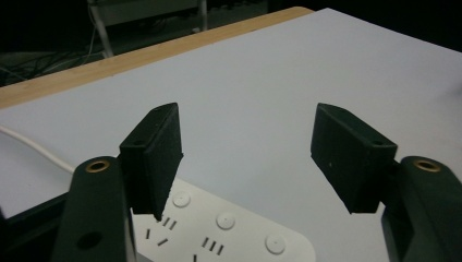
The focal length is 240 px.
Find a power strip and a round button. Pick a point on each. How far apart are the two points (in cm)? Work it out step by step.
Power strip: pixel (207, 230), depth ≈ 18.4 cm
Round button: pixel (275, 242), depth ≈ 18.1 cm
Offset in the image plane ≈ 5.3 cm
Depth offset = 18.4 − 18.1 = 0.3 cm
Total distance = √(offset in the image plane² + depth offset²) = √(5.3² + 0.3²) = 5.3 cm
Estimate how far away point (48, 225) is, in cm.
6.6
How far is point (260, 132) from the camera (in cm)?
30.9
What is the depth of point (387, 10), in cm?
78.4
